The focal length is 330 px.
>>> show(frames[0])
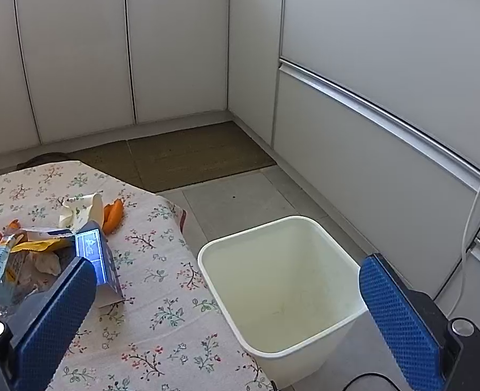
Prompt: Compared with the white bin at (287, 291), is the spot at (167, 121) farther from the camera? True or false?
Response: True

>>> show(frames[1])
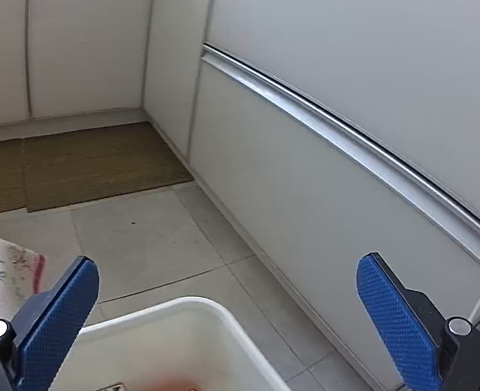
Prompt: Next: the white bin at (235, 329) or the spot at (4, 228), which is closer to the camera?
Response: white bin at (235, 329)

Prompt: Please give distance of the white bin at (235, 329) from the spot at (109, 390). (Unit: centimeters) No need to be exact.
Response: 20

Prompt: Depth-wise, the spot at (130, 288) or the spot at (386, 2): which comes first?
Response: spot at (386, 2)

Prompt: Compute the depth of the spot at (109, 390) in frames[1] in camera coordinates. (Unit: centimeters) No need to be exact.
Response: 35

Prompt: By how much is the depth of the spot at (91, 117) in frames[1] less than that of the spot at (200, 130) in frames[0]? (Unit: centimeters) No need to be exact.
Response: 36

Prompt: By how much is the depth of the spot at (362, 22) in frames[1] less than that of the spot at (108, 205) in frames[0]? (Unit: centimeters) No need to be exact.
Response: 20

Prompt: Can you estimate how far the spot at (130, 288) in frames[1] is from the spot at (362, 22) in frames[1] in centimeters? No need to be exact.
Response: 63

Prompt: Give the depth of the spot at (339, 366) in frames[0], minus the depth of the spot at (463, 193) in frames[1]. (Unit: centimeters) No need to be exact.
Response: 30

